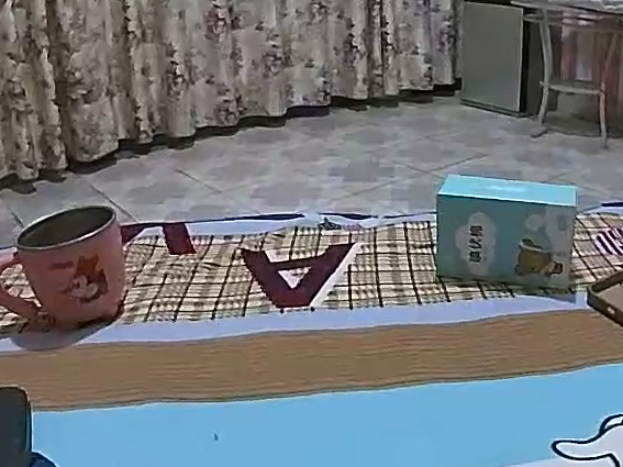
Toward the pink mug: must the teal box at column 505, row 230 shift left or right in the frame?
Left
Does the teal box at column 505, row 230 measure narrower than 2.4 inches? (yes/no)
No
